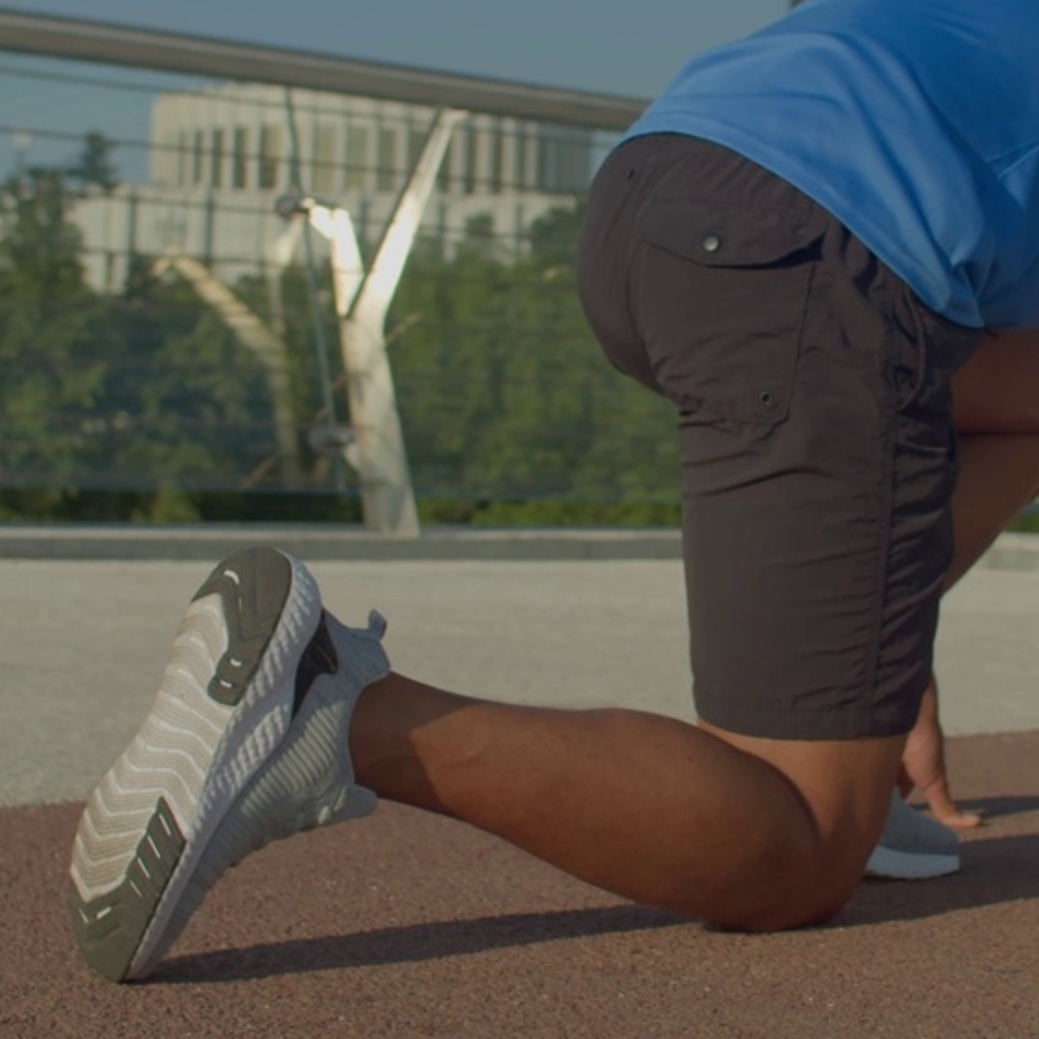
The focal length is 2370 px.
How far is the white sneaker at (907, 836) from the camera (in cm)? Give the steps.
Edge pixels: (867, 861), (962, 861)
Real size parallel to the image plane ≈ 12.8 cm
Size in the image = 962 - 867 = 95 px
Distance = focal length × real size / size in the image = 2370 × 12.8 / 95 = 319.3 cm
